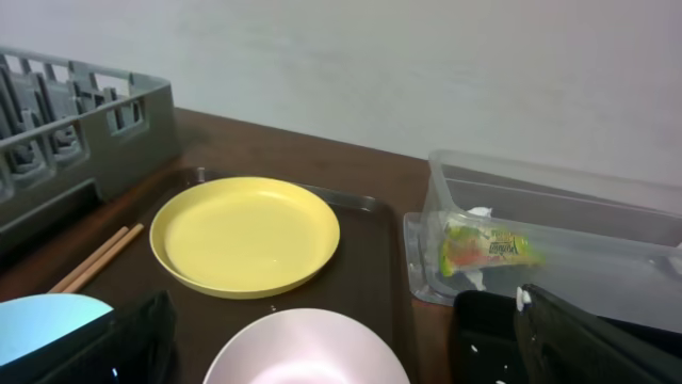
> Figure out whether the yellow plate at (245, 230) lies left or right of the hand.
left
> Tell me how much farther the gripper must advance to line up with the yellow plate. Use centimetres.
24.6
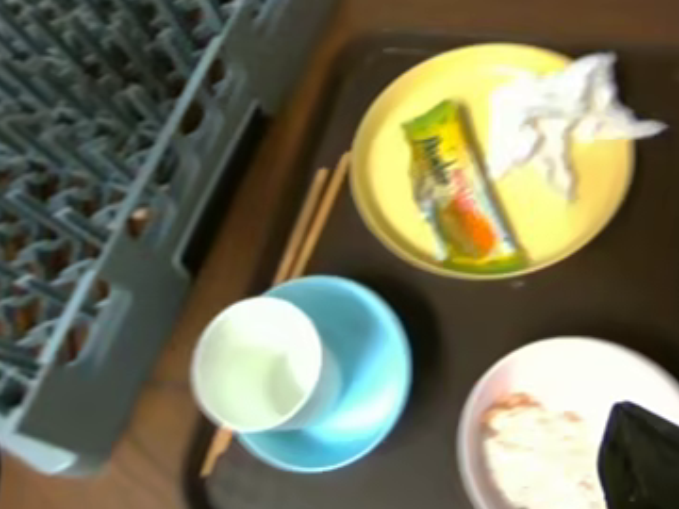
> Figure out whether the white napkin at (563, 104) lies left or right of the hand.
right
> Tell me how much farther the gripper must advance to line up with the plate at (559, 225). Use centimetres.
29.7
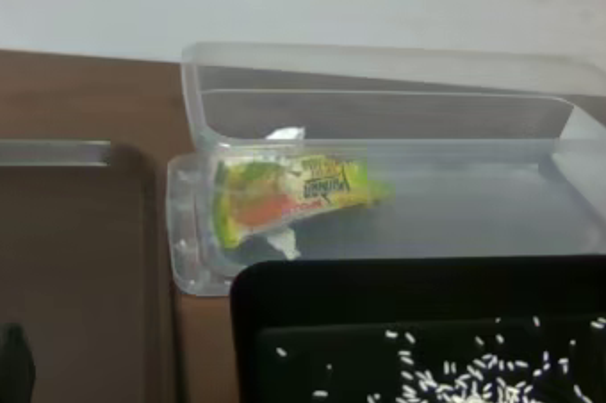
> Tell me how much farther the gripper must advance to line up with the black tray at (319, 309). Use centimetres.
18.0
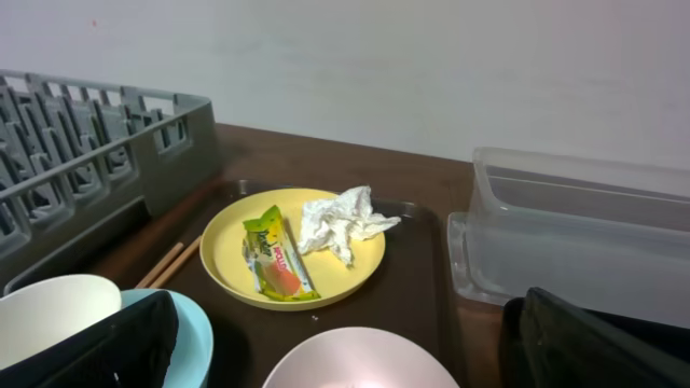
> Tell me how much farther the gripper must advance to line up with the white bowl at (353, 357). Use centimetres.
9.4
